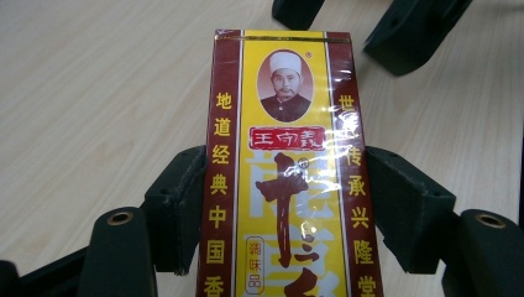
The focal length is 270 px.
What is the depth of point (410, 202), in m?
0.07
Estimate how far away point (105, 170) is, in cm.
19.1
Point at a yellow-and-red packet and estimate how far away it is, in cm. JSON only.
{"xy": [288, 243], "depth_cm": 7.7}
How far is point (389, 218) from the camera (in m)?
0.08
